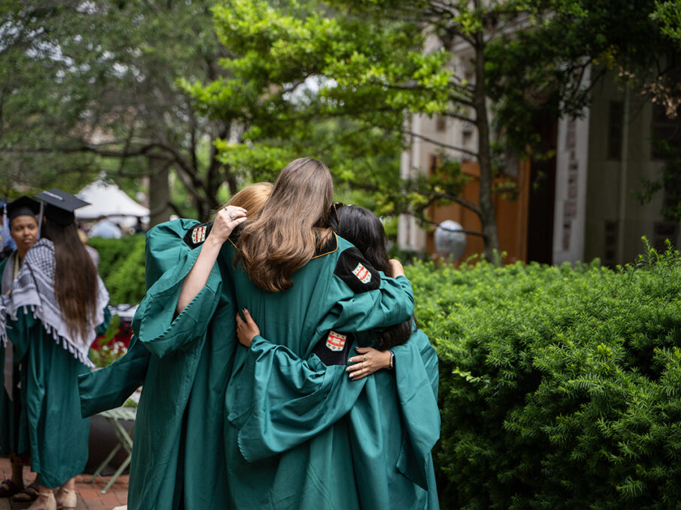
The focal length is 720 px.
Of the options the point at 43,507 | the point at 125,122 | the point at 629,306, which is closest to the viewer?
the point at 629,306

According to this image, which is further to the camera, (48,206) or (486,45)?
(486,45)

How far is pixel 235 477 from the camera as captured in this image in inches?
108

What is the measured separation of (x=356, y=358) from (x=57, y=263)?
2445 mm

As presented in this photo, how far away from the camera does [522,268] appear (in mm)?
5966

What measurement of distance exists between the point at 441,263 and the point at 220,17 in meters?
3.41

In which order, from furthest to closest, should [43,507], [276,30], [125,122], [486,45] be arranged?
[125,122] → [486,45] → [276,30] → [43,507]

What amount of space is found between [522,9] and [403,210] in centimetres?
249

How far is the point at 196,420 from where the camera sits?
2.83m

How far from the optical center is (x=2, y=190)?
1118 centimetres

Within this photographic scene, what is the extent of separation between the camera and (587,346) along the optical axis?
3.10m

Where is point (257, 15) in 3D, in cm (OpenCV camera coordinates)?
(-85, -247, 737)

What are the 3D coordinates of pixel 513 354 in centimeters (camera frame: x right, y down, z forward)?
(83, 47, 342)

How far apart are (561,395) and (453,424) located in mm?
913

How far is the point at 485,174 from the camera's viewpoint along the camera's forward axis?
8.34m

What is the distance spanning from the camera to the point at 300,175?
2.87 metres

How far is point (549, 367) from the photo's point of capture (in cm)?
311

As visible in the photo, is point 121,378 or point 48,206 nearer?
point 121,378

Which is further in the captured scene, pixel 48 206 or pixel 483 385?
pixel 48 206

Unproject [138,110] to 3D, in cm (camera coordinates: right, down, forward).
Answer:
(-403, -288, 1431)

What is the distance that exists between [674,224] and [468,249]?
586cm

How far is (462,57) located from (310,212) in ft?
29.8

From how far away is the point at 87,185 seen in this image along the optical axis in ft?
52.1
